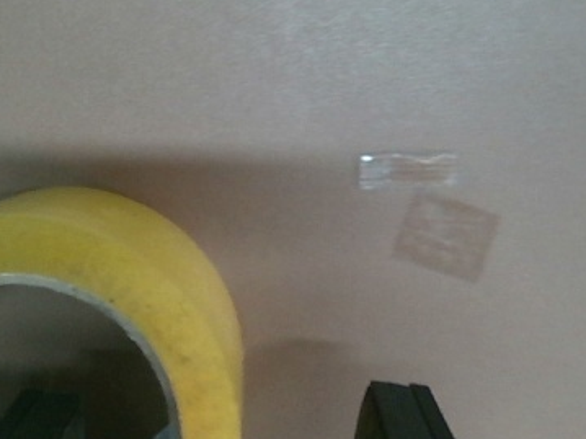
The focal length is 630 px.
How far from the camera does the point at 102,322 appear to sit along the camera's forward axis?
7.88 inches

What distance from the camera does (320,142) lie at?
19.4cm

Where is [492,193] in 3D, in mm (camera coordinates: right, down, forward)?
(62, -8, 201)

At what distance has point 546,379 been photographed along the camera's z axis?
0.215 m

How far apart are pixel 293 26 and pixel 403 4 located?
34 mm

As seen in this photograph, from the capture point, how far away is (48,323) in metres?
0.198

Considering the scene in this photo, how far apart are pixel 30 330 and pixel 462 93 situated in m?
0.154

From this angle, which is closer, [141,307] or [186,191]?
[141,307]

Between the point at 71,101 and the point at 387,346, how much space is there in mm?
126

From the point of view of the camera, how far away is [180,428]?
0.508 ft

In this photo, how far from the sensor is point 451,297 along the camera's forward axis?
207 millimetres

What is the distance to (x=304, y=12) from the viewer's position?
0.186 meters

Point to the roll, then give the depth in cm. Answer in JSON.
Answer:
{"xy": [203, 345], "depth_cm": 15.3}

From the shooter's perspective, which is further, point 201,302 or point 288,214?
point 288,214

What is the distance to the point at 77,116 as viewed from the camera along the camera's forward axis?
18.8 cm

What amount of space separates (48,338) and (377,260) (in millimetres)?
108

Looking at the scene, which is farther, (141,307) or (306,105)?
(306,105)

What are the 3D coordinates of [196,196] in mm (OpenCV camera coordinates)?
(-30, -7, 195)
